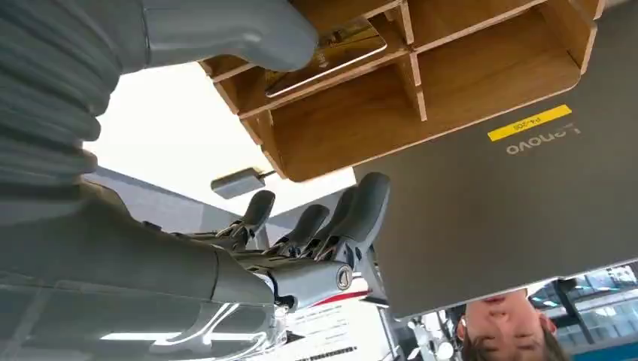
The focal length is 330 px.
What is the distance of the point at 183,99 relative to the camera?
317mm

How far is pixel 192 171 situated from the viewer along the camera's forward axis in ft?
1.47

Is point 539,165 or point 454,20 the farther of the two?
point 539,165

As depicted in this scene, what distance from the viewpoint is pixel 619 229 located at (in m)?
0.24

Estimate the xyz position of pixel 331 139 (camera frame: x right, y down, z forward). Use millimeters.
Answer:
(8, -30, 225)

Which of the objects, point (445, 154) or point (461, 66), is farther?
point (445, 154)

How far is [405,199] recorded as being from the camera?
327 millimetres

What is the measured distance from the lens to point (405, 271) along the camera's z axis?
0.945ft

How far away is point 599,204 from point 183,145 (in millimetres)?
410

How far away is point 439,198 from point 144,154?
0.34 m

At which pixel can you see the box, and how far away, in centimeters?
[466, 83], 21.2 centimeters

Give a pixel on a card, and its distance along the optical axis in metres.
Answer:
[331,52], 0.145 metres

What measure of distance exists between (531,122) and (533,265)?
0.14m

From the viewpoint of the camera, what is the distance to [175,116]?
33.8cm

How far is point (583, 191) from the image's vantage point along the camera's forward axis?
10.30 inches

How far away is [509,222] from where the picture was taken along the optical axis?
27.3 centimetres

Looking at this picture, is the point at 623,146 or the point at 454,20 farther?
the point at 623,146

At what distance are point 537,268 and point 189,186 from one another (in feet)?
1.44

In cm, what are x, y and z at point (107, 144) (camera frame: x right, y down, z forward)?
(-22.6, -4.1, 34.3)
